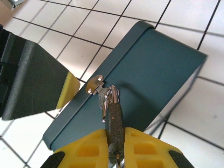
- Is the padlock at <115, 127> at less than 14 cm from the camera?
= Yes.
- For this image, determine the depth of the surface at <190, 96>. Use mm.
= 240
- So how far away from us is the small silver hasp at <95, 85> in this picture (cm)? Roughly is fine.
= 13
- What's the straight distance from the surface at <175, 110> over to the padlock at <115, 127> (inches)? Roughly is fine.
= 8
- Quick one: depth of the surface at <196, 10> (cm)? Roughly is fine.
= 30
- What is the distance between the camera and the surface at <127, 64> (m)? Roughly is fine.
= 0.13
